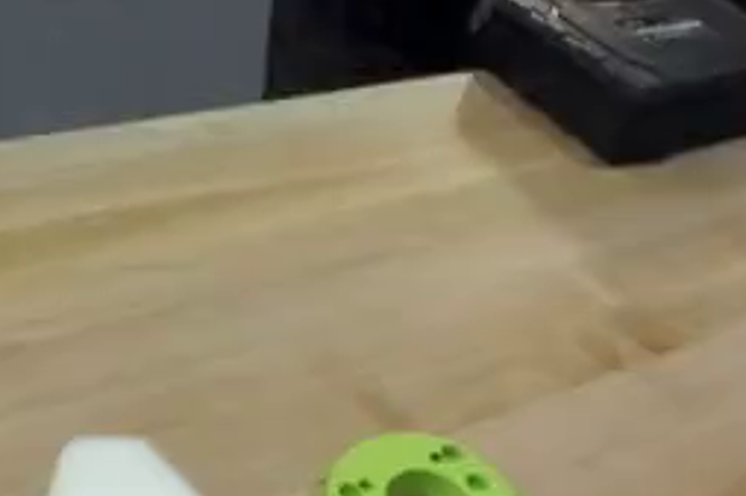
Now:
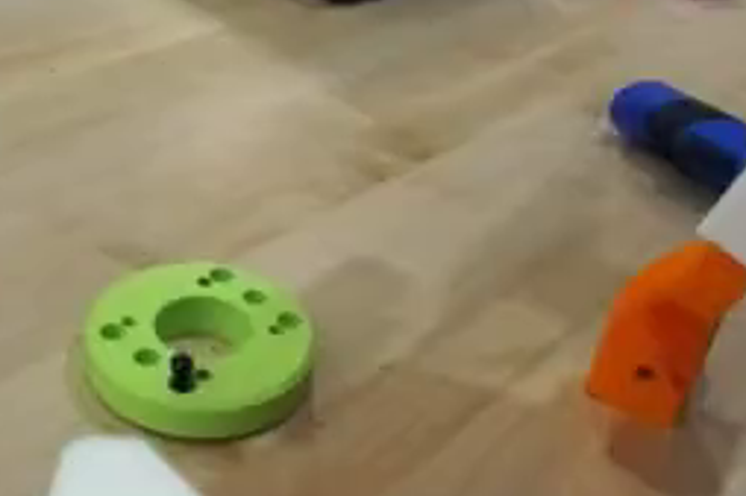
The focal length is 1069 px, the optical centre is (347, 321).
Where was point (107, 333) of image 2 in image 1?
[344, 492]
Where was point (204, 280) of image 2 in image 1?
[436, 455]
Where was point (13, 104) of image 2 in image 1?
[303, 230]
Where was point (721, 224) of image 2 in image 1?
out of view
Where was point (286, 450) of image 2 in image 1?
out of view
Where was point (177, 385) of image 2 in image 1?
out of view
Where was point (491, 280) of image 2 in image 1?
out of view
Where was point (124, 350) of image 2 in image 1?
out of view
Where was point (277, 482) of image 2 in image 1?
out of view
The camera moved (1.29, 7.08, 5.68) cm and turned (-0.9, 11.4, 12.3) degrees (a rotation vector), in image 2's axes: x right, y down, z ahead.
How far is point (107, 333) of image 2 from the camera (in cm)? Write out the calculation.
Same point in image 1: (344, 492)
Lens distortion: small
With the camera's turn undone = (344, 492) rotated by (0.9, -11.4, -12.3) degrees = (166, 497)
Disparity in y = 497 − 333 = 164 px
Pixels from centre = 497 − 321 = 176 px
Depth = (focal length × move down − pixels from centre × move ahead) / disparity = (1069 × 7.08 − 176 × 5.68) / 164 = (7568.52 − 999.68) / 164 = 6568.84 / 164 = 40.1 cm
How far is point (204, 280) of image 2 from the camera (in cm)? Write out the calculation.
Same point in image 1: (436, 455)
Lens distortion: small
With the camera's turn undone = (436, 455) rotated by (0.9, -11.4, -12.3) degrees = (249, 439)
Disparity in y = 439 − 280 = 159 px
Pixels from centre = 439 − 321 = 118 px
Depth = (focal length × move down − pixels from centre × move ahead) / disparity = (1069 × 7.08 − 118 × 5.68) / 159 = (7568.52 − 670.24) / 159 = 6898.28 / 159 = 43.4 cm
